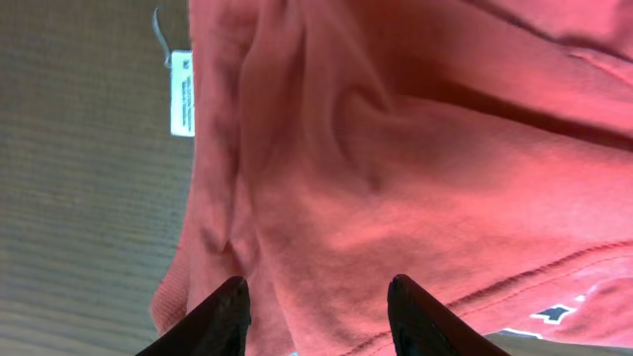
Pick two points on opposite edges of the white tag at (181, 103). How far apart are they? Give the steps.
Actual size ≈ 3.3 cm
Edges: (181, 49), (182, 136)
Apparent size = √((182 - 181)² + (136 - 49)²) = 87 px
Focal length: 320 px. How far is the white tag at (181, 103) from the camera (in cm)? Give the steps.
Distance = focal length × actual size / apparent size = 320 × 3.3 / 87 = 12.1 cm
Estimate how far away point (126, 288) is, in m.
0.147
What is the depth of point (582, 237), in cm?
13.0
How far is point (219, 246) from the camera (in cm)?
13.2
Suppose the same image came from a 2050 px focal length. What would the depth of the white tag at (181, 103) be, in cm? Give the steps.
Distance = focal length × actual size / apparent size = 2050 × 3.3 / 87 = 77.8 cm
